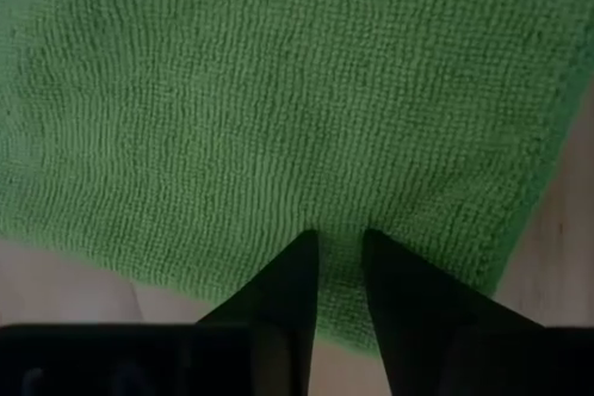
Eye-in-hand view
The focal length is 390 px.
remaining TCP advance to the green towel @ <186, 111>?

1.8 cm

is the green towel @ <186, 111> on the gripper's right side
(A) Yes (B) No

(B) No

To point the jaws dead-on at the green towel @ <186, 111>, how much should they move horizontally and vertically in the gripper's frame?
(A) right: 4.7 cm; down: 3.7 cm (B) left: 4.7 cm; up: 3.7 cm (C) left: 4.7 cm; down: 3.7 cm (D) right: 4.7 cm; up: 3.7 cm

(B) left: 4.7 cm; up: 3.7 cm

